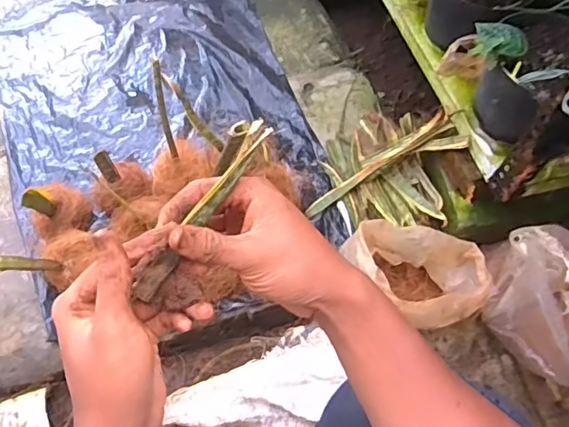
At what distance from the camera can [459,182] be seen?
2.943 ft

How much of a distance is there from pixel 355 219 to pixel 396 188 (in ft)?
0.31

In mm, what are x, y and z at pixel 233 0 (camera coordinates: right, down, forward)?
(-118, -488, 1227)

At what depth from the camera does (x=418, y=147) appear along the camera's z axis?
0.96 meters

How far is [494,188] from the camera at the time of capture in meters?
0.84

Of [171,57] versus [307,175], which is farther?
[171,57]

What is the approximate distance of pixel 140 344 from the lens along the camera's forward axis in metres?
0.33

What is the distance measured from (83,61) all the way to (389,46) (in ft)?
2.30

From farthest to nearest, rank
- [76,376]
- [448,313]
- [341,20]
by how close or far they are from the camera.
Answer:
1. [341,20]
2. [448,313]
3. [76,376]

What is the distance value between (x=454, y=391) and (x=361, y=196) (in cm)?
61.8

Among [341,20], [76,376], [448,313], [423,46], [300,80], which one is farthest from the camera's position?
[341,20]

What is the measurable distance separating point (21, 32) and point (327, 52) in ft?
2.28

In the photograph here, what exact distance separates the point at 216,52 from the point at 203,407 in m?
0.76

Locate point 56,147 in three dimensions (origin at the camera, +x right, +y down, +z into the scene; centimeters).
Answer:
(-44.6, -13.0, 103.2)

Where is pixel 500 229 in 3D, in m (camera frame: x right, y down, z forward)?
(0.344, 0.025, 0.877)

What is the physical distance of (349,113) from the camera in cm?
107.9

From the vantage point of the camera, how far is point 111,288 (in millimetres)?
321

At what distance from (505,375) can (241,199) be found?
64.7 centimetres

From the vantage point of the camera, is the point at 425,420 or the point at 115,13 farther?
the point at 115,13

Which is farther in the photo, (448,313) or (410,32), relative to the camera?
(410,32)

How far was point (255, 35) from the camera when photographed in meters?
1.18

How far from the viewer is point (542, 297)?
2.180ft

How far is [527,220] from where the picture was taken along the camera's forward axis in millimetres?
871
